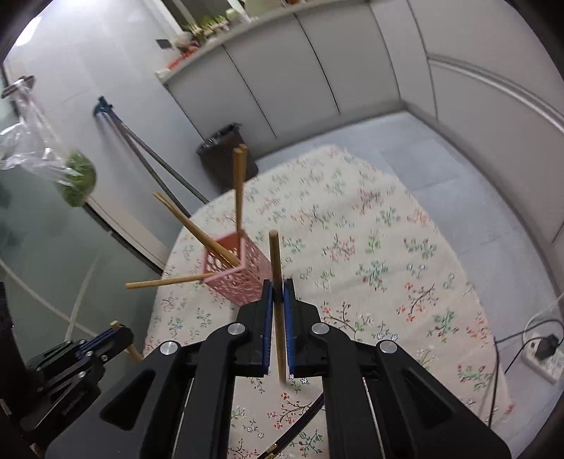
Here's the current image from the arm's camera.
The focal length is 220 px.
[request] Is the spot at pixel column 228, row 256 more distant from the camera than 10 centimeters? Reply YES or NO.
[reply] YES
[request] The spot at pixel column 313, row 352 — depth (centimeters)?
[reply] roughly 7.0 centimeters
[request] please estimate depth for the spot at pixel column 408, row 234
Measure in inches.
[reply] roughly 11.4 inches
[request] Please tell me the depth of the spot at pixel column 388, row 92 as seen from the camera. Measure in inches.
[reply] roughly 37.0 inches
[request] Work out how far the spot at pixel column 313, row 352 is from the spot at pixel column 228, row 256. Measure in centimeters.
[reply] roughly 26.7 centimeters
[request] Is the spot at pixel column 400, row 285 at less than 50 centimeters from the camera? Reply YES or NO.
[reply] YES
